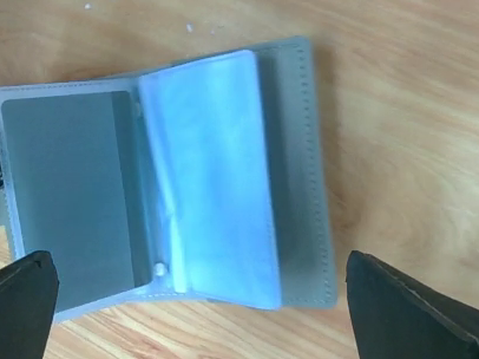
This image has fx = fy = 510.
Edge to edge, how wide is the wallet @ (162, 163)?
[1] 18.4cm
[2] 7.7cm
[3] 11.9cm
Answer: 3
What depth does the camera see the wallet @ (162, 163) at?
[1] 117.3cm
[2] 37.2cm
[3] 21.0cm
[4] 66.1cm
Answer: 3
